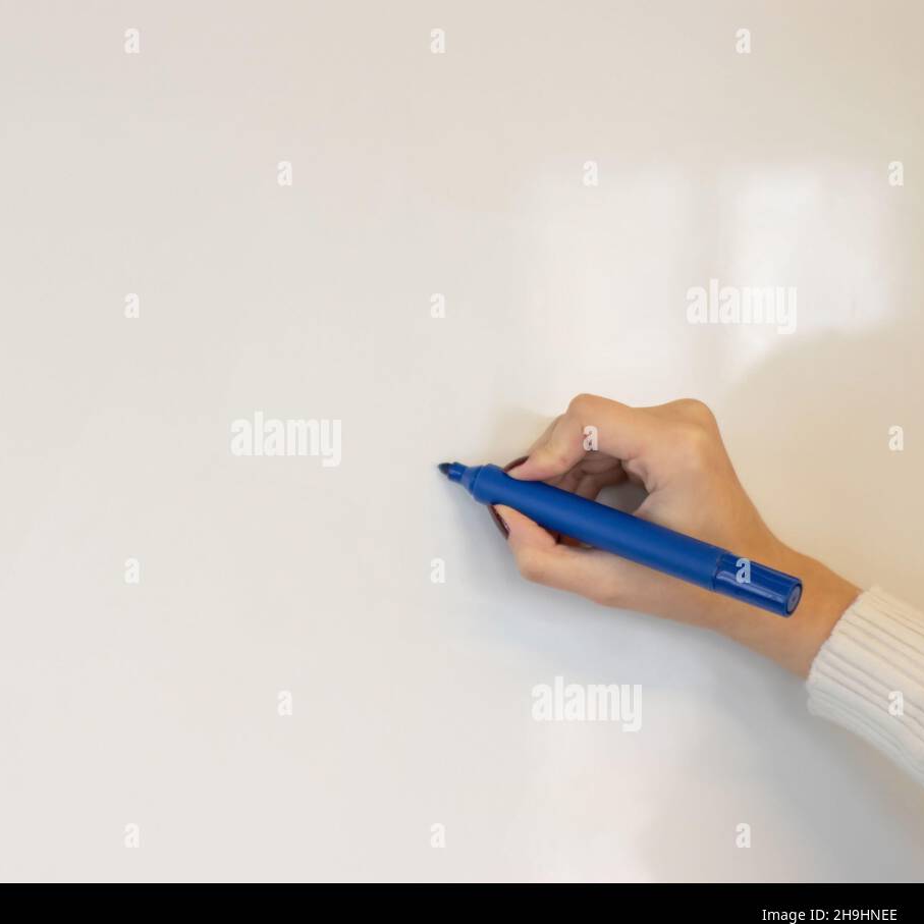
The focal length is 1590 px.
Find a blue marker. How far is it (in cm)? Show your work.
Pixel: (632, 538)
Opposite edges: (439, 464), (799, 599)
Span in pixels = √((799 - 439)² + (599 - 464)²) = 384 px
True span ≈ 13.2 cm
Distance = focal length · true span / span in pixels = 1590 · 13.2 / 384 = 54.7 cm
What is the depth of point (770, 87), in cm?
60.0
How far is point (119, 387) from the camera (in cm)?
59.1
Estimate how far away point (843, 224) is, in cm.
60.1
